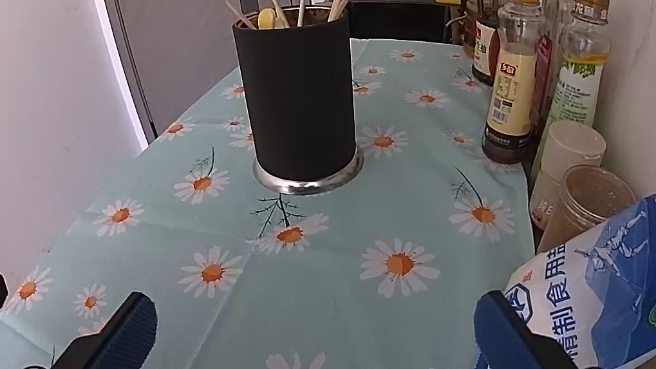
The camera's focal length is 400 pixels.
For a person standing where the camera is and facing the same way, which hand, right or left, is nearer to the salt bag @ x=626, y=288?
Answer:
Right
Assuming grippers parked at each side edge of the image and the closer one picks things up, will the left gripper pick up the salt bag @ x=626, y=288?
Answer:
No
